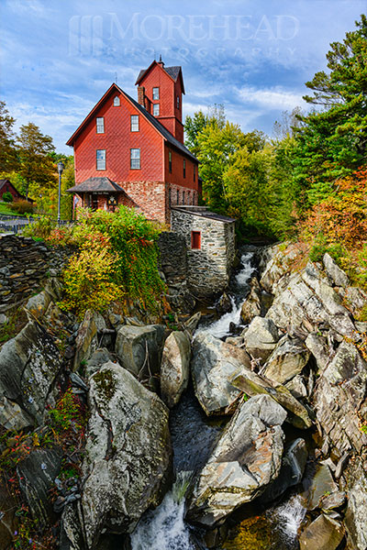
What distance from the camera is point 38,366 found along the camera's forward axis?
23.5ft

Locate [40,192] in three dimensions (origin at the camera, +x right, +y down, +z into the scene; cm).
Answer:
(-1585, -922, 3316)

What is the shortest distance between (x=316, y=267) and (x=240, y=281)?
779cm

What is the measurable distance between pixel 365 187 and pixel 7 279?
1453 centimetres

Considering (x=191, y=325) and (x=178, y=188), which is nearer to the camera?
(x=191, y=325)

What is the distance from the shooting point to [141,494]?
20.9 feet

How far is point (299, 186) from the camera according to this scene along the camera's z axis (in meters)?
18.6

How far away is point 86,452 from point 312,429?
6.62 meters

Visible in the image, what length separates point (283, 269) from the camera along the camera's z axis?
16.9 metres

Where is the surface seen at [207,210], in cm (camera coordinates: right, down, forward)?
(245, -652, 3008)

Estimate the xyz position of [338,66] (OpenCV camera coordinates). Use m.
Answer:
(7.24, -9.77, 13.97)

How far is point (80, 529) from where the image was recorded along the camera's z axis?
557cm

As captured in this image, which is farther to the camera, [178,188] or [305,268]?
[178,188]

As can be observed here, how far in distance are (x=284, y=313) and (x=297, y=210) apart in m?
8.70

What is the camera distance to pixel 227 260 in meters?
20.6

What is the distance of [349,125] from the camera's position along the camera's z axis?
44.1 ft

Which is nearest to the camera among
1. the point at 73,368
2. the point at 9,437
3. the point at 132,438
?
the point at 9,437

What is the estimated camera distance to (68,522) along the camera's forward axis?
18.1 feet

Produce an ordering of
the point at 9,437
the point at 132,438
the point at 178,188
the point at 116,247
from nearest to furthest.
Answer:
the point at 9,437 → the point at 132,438 → the point at 116,247 → the point at 178,188

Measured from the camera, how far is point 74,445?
21.5 ft

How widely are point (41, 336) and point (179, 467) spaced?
4.92 meters

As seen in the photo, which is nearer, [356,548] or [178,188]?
[356,548]

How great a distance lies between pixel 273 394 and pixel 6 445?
7039 millimetres
